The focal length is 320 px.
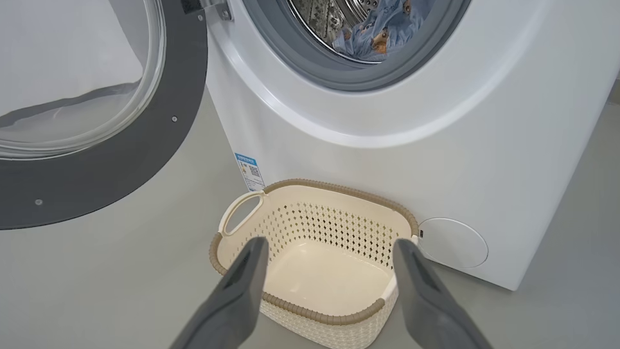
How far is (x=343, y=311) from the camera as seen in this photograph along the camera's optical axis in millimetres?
476

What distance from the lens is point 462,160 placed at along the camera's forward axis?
0.366 m

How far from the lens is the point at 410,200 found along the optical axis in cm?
45.0

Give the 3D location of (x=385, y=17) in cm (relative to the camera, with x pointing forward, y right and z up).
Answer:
(45.2, 10.6, 22.1)

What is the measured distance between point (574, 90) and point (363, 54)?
0.278 m

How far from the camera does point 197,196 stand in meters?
0.788

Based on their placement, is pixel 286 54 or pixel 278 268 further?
pixel 278 268

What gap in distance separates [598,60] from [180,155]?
0.940 meters

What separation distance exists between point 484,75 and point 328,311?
38.4cm

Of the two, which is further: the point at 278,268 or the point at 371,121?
the point at 278,268

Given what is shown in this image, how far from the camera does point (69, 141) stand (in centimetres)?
40.0

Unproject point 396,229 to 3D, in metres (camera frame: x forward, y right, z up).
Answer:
(0.472, 0.133, -0.084)

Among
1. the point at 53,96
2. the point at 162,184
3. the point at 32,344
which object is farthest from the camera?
the point at 162,184

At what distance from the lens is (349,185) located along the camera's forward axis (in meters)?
0.510

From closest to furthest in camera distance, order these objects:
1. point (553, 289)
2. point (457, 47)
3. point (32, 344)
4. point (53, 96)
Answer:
point (457, 47) < point (53, 96) < point (553, 289) < point (32, 344)

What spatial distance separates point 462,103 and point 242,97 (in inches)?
13.65

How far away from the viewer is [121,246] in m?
0.696

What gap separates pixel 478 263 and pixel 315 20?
0.435 m

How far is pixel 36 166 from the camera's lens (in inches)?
15.05

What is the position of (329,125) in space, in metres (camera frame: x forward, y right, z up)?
(0.480, 0.031, 0.073)

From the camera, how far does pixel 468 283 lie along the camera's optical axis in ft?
1.544

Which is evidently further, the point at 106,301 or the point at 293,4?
the point at 106,301

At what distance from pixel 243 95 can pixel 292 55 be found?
122 mm
